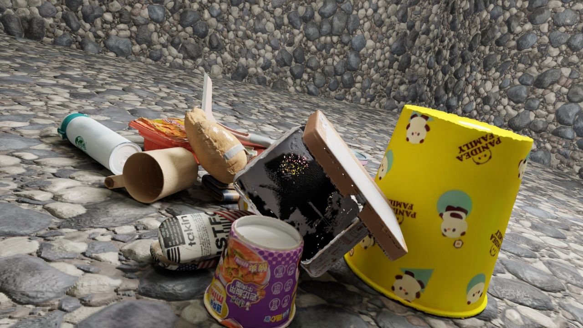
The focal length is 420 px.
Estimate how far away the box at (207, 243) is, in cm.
56.5
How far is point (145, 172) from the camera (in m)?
0.685
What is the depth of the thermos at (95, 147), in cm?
82.3
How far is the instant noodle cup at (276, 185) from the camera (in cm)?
67.8
